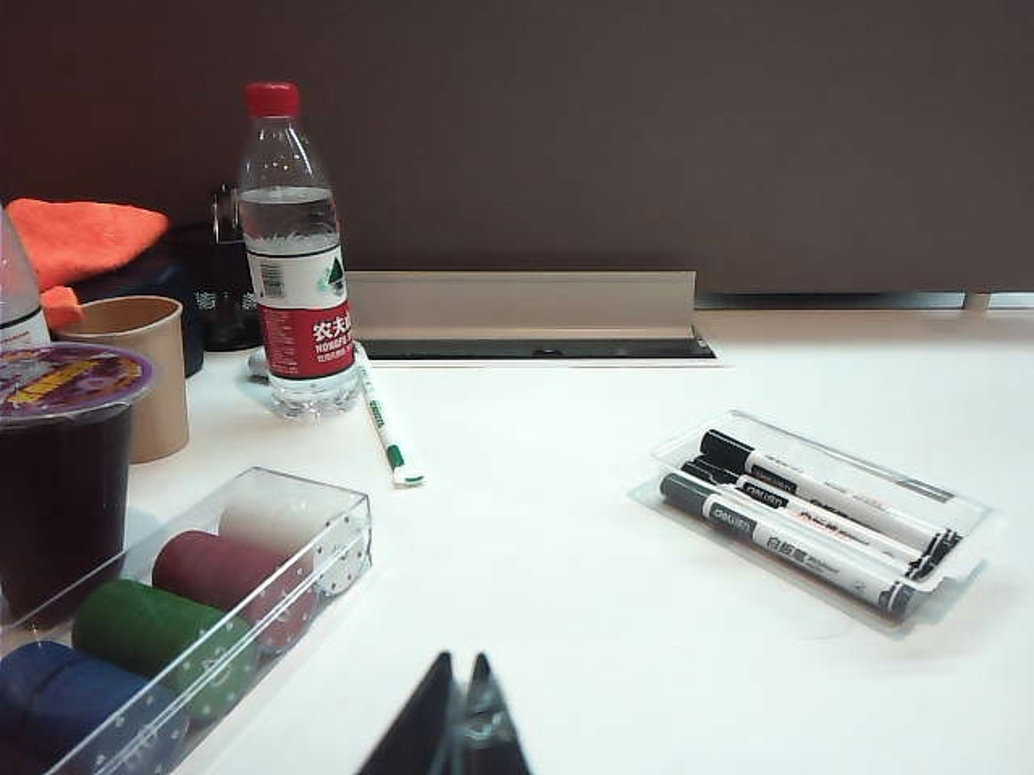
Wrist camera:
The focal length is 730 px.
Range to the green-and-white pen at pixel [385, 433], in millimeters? 507 mm, roughly.
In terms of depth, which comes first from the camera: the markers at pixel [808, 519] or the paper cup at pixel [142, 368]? It's the paper cup.
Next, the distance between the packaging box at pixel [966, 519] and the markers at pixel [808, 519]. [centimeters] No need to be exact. Estimated: 8 cm.
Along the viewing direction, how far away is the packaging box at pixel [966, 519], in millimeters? Approximately 381 mm.
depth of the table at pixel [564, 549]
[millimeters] The depth is 396 mm.
